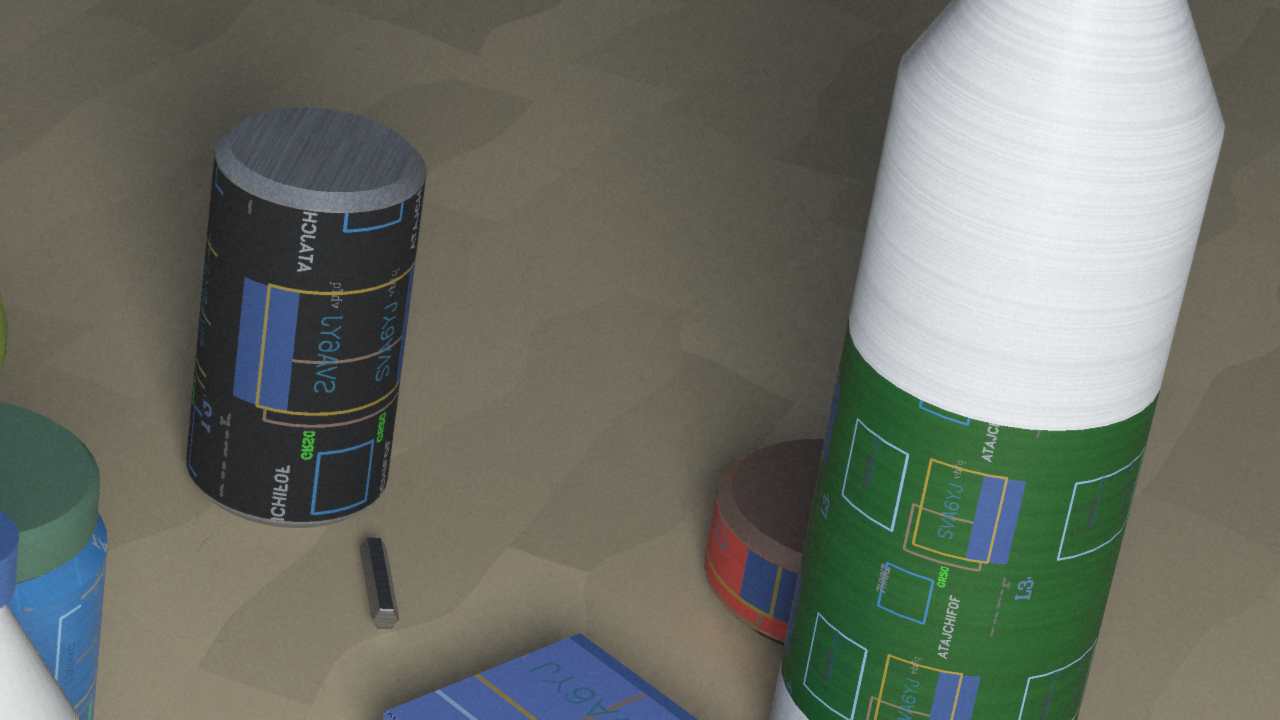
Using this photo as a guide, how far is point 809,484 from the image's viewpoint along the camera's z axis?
3.676ft

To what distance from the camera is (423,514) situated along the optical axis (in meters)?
1.137

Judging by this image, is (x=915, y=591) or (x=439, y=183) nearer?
(x=915, y=591)

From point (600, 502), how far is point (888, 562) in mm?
219

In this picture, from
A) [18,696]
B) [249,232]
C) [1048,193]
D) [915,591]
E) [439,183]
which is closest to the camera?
[18,696]

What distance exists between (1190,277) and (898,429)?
0.456 metres

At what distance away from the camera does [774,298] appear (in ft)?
4.275

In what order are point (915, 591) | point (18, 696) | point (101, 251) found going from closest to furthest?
point (18, 696) → point (915, 591) → point (101, 251)

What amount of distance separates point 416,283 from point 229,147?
206 mm

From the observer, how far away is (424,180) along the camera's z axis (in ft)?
3.559

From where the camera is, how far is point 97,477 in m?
0.866

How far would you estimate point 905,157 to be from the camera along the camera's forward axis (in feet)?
3.007

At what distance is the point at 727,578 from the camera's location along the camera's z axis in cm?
110.4

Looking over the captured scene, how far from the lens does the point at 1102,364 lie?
0.921m

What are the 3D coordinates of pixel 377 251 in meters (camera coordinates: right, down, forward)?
(-0.081, -0.033, 1.073)

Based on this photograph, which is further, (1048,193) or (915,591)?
(915,591)

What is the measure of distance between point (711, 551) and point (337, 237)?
0.526 feet

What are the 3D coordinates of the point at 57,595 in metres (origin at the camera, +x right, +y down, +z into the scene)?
(-0.142, 0.058, 0.850)

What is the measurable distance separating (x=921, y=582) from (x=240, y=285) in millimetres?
250

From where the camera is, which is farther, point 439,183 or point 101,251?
point 439,183

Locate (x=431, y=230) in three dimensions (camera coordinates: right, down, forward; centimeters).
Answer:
(-7.9, -4.9, 131.1)

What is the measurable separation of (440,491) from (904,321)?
0.267m

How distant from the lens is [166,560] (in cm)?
109.2
